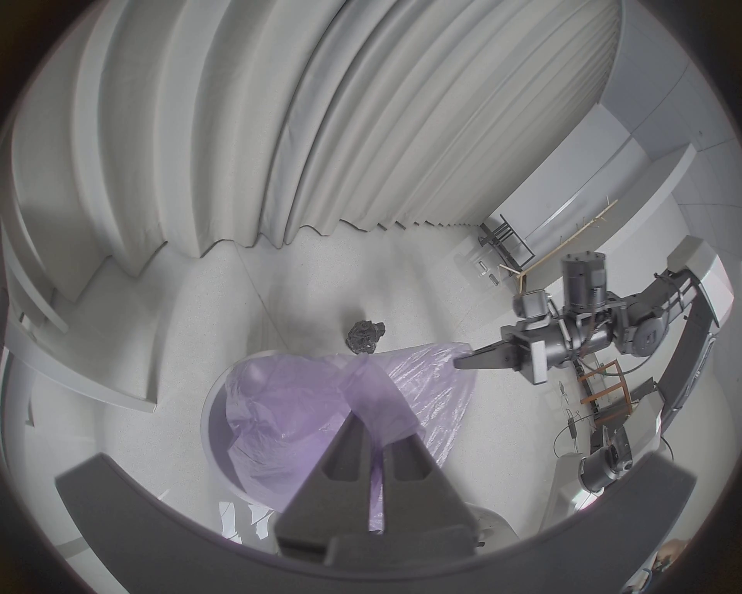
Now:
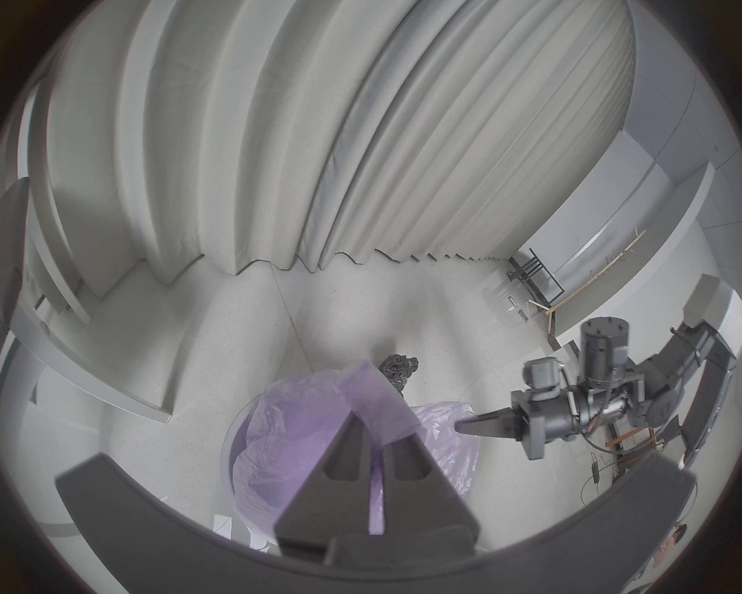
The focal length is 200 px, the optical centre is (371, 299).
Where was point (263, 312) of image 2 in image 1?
[232, 292]
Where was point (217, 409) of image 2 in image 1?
[198, 392]
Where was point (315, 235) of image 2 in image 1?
[276, 210]
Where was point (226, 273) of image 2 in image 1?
[190, 257]
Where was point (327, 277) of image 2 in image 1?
[293, 252]
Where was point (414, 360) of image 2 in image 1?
[380, 324]
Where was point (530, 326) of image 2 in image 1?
[502, 290]
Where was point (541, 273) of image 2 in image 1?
[512, 239]
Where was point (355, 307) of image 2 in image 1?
[323, 279]
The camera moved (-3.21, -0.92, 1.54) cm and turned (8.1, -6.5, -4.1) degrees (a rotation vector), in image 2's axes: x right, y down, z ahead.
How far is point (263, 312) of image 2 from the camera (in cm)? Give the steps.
Same point in image 1: (232, 292)
Lens distortion: too large to triangulate
Depth by eye: about 54.0 cm
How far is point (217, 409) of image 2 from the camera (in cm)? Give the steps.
Same point in image 1: (198, 392)
Lens distortion: too large to triangulate
Depth by eye: about 34.1 cm
